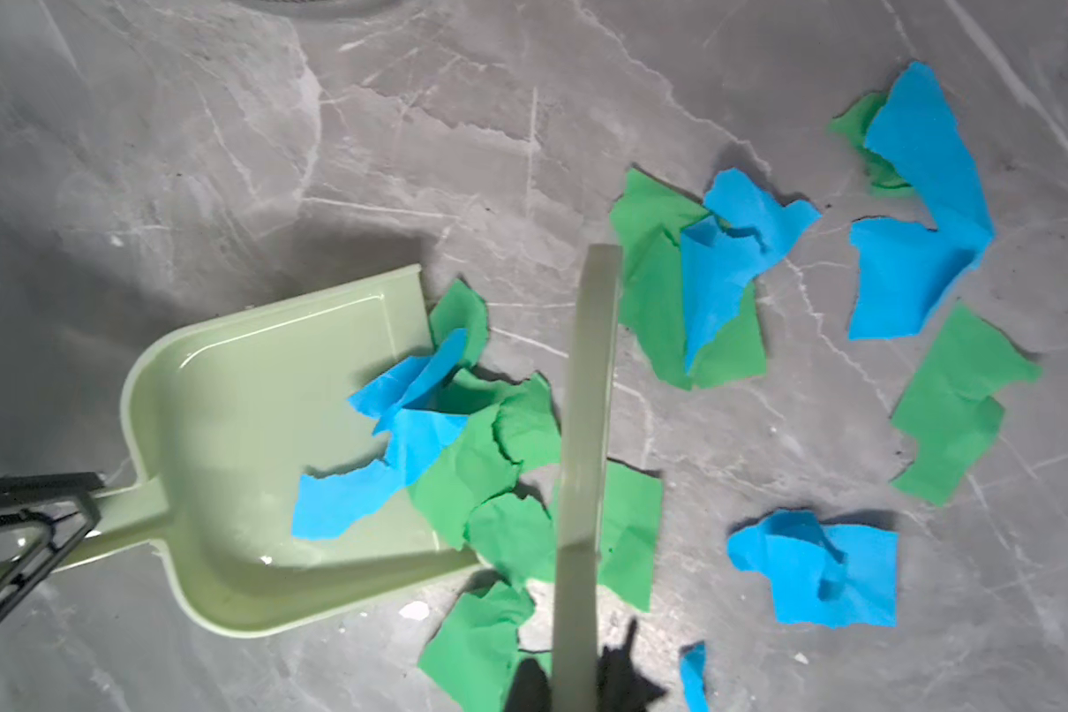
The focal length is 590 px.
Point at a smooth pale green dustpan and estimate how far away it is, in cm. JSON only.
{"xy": [239, 415], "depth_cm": 24.9}
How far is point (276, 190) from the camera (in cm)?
26.6
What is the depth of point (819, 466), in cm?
25.5
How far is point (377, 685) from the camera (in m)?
0.287
